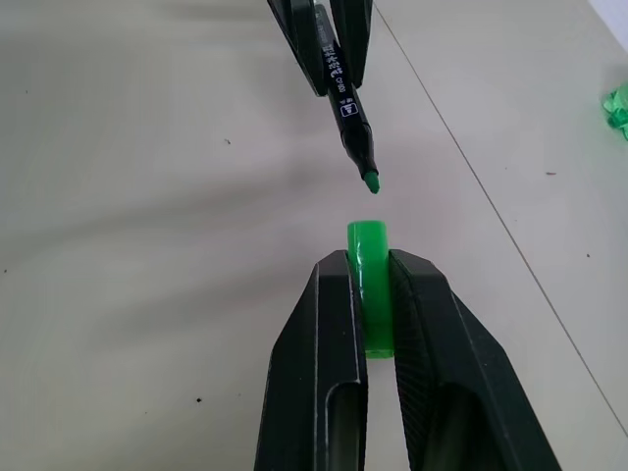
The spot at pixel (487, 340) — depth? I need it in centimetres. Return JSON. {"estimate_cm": 6.5}
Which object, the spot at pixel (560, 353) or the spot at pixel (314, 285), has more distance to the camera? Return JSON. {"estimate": "spot at pixel (560, 353)"}
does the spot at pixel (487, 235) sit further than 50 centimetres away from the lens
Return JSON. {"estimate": false}
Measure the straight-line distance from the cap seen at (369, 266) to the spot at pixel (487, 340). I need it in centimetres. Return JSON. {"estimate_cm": 3.3}
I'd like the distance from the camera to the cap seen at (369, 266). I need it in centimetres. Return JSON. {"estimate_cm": 9.3}
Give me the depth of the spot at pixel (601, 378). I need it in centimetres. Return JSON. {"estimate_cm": 23.9}
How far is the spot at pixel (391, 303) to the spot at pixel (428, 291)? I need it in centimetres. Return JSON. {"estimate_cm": 1.8}
